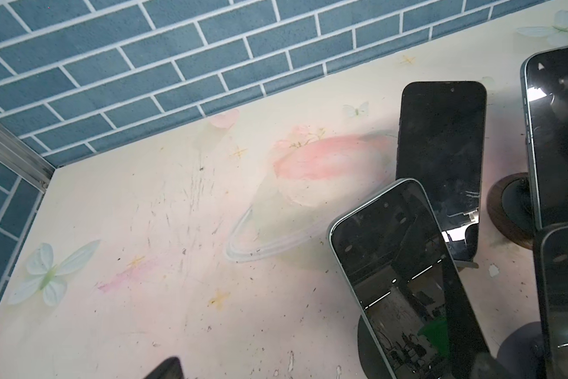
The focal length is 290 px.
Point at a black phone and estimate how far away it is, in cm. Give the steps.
Pixel: (441, 108)
Endpoints: (396, 168), (481, 173)
Span in the image = sqrt((481 - 396)**2 + (173 - 168)**2) = 85 px
Real span ~ 7.2 cm
Distance from the camera = focal length * real span / span in the image = 290 * 7.2 / 85 = 24.6 cm
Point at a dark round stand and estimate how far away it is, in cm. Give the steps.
Pixel: (507, 197)
Endpoints: (505, 176), (513, 241)
Span in the image = sqrt((513 - 505)**2 + (241 - 176)**2) = 65 px
Real span ~ 7.2 cm
Distance from the camera = focal length * real span / span in the image = 290 * 7.2 / 65 = 32.1 cm
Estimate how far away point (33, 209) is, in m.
0.530
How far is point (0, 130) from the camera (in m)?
0.486
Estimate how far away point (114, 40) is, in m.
0.445
